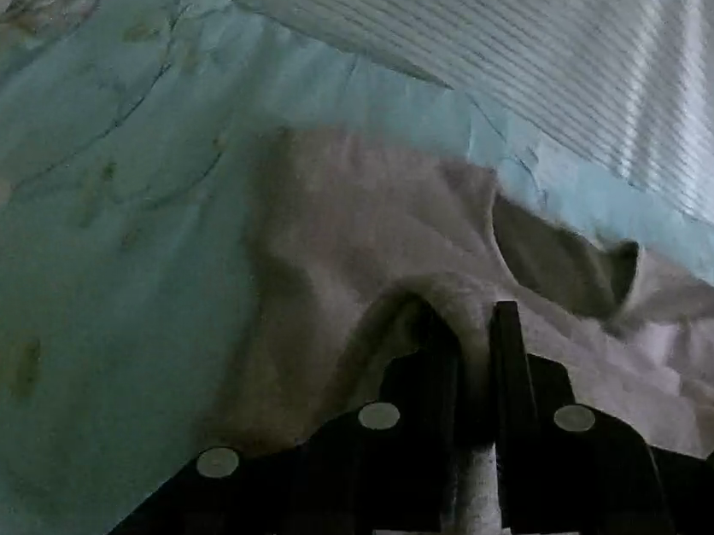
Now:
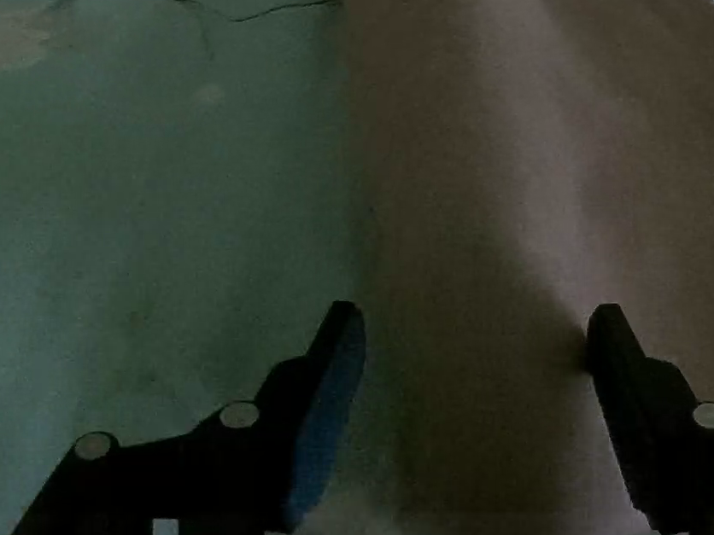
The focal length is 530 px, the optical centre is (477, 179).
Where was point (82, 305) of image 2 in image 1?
out of view
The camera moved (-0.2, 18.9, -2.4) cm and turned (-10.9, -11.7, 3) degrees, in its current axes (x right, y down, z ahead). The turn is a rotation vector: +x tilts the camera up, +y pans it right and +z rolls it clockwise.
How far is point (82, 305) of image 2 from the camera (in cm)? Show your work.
In image 1: out of view, so can't triangulate
Depth by eye ≈ 12.6 cm
